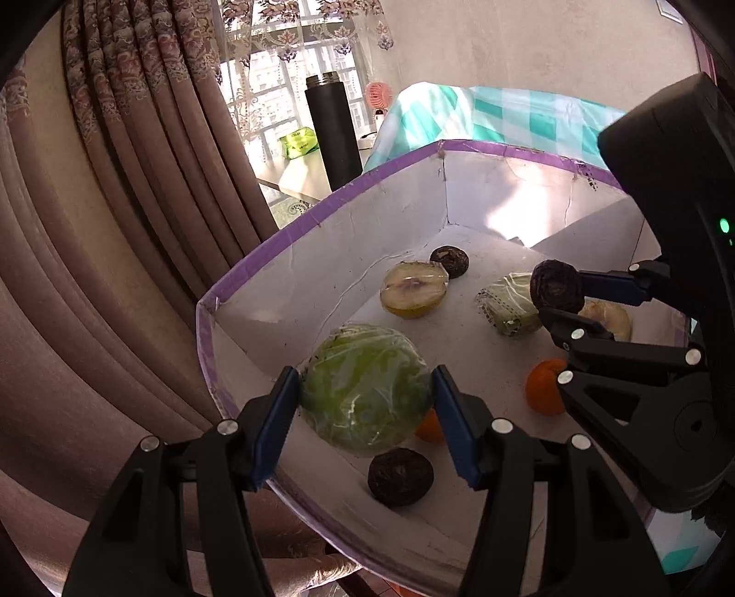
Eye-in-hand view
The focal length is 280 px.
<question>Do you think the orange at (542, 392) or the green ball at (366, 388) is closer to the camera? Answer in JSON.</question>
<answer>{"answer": "green ball"}</answer>
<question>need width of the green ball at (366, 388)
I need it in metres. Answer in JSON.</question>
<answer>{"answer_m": 0.050}</answer>
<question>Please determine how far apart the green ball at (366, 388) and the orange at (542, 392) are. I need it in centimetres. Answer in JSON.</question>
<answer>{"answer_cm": 13.6}</answer>
